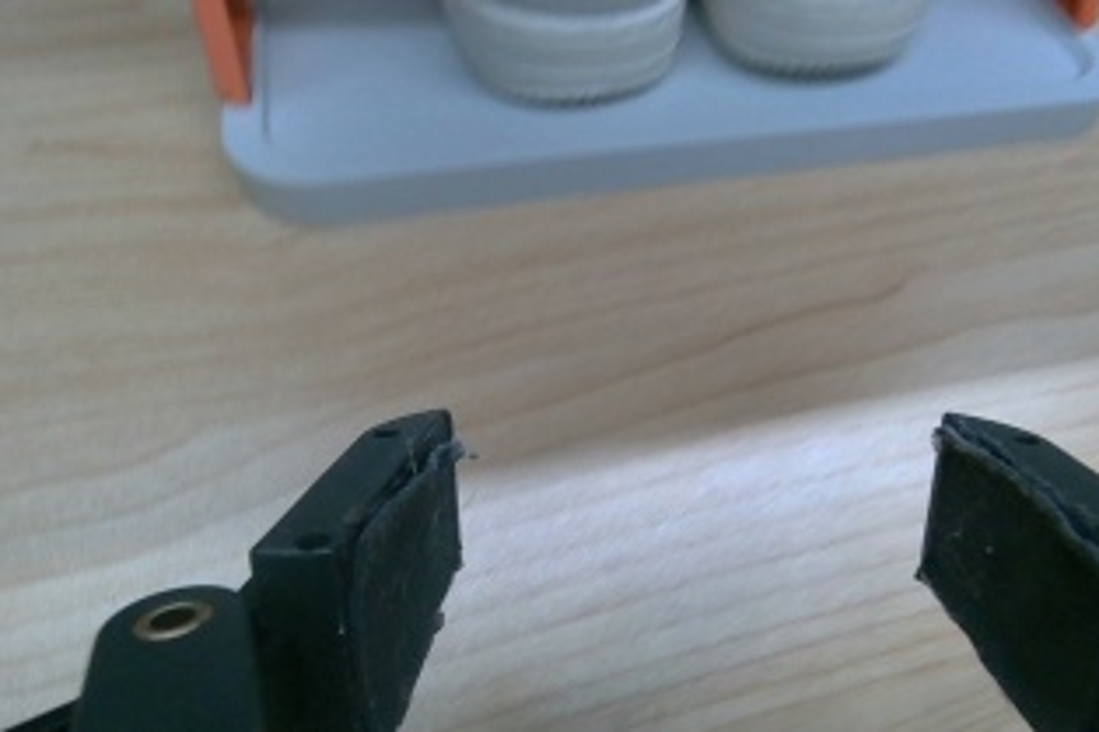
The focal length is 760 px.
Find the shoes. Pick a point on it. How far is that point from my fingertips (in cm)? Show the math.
Where the fingertips would meet: pixel (688, 464), depth ≈ 11.2 cm
Shoes: pixel (568, 43), depth ≈ 17.9 cm
Ahead = object depth − fingertip depth = 17.9 − 11.2 = 6.7 cm
Right of the fingertips ≈ -2.2 cm
Down from the fingertips ≈ -9.5 cm
Distance = √(ahead² + right² + down²) = √(6.7² + (-2.2)² + (-9.5)²) = 11.8 cm
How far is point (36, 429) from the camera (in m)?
0.144
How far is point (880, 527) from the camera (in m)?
0.144
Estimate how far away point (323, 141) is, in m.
0.177
